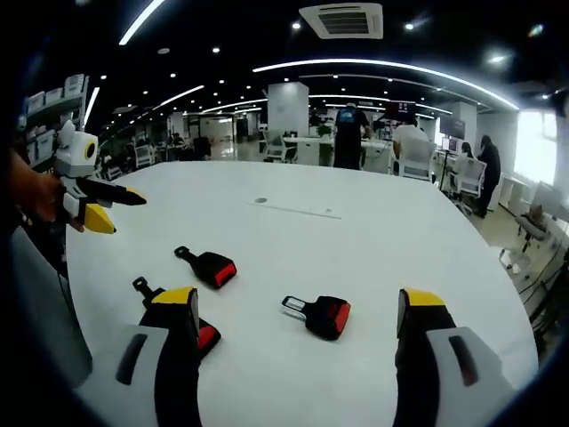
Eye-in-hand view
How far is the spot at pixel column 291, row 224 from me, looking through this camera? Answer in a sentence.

Relative to the camera, the spot at pixel column 291, row 224 sits at a depth of 0.498 m.

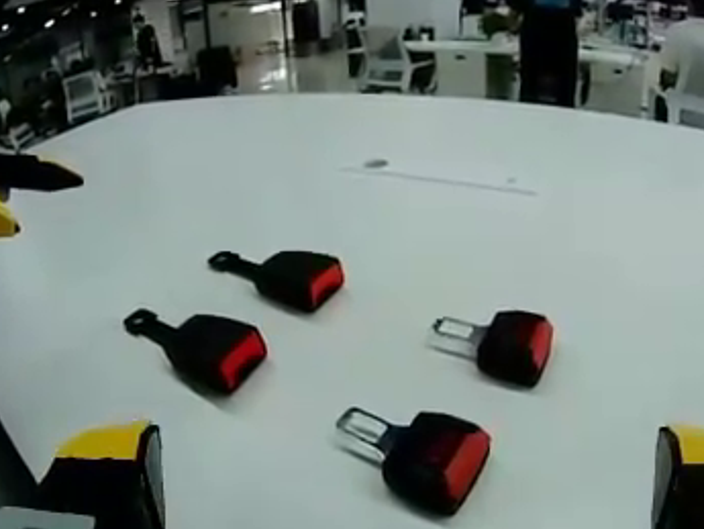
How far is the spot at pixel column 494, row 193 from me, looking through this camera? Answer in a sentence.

Relative to the camera, the spot at pixel column 494, row 193 sits at a depth of 0.598 m.

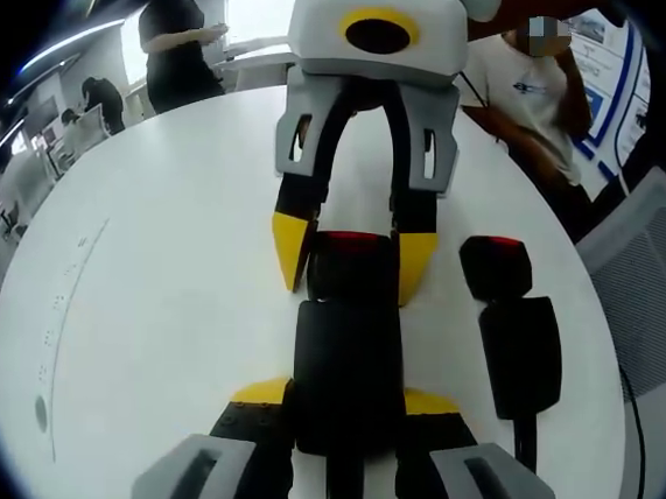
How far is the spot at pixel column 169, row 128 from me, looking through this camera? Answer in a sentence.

Relative to the camera, the spot at pixel column 169, row 128 sits at a depth of 0.372 m.

